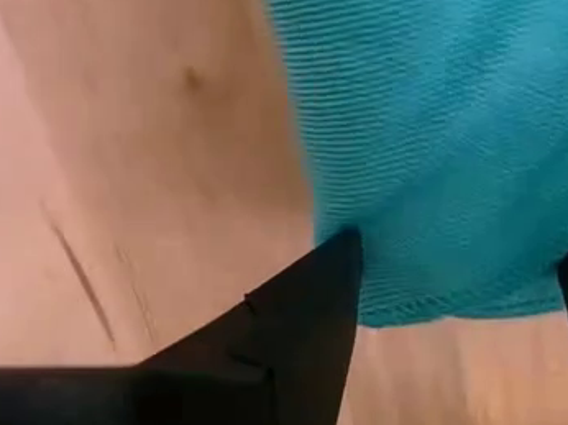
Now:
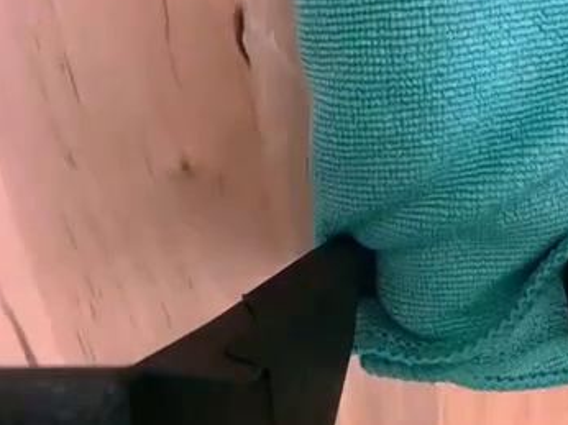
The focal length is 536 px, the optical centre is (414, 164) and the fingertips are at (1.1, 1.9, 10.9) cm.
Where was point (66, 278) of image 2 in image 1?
[103, 200]
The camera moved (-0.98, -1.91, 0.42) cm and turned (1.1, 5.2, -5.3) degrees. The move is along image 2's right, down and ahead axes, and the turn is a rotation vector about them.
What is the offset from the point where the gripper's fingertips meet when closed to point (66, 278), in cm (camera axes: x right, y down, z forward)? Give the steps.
Same point in image 1: (103, 200)
Lens distortion: small
Without the rotation = (103, 200) rotated by (-1.1, -5.2, 5.3) degrees = (31, 180)
Disparity in y = 180 - 278 = -98 px
Pixels from centre = 180 - 164 = 16 px
Depth = (focal length * move down - pixels from centre * move ahead) / disparity = (536 * (-1.91) - 16 * 0.42) / (-98) = (-1023.76 - 6.72) / (-98) = -1030.48 / (-98) = 10.5 cm
Right of the camera = (x - centre x) * depth / focal length = (66 - 414) * 10.5 / 536 = -6.8 cm
Down from the camera = (y - centre y) * depth / focal length = (278 - 164) * 10.5 / 536 = 2.2 cm
From the fingertips = (right, down, depth) - fingertips = (-6.8, 2.2, 10.5) - (1.1, 1.9, 10.9) = (-7.9, 0.3, -0.4) cm
If I closed now, would that point be between the fingertips? no
